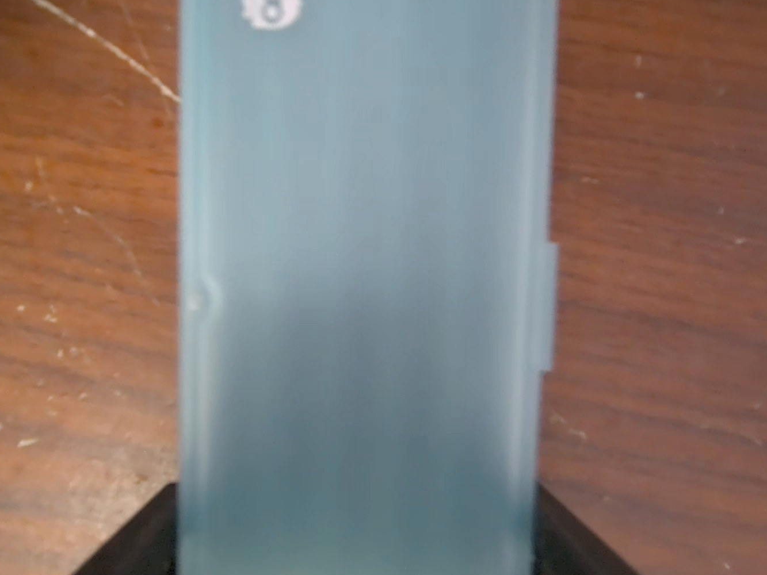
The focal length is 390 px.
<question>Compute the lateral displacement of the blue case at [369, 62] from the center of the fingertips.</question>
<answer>0.7cm to the right</answer>
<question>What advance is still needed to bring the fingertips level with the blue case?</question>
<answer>2.8cm</answer>
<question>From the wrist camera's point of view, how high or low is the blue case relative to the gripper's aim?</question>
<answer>9.1cm up</answer>
